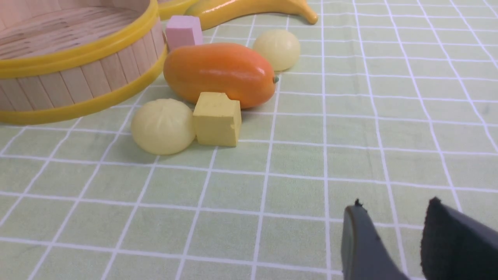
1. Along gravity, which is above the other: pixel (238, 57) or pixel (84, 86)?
pixel (238, 57)
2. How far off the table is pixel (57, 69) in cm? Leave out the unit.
5.3
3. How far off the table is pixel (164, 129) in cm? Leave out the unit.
2.8
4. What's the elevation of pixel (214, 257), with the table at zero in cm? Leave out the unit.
0.0
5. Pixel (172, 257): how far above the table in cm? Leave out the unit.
0.0
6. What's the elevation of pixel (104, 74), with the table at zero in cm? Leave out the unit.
3.5
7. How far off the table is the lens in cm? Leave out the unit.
20.9
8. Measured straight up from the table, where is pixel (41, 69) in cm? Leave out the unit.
5.6
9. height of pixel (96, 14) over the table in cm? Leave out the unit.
2.9
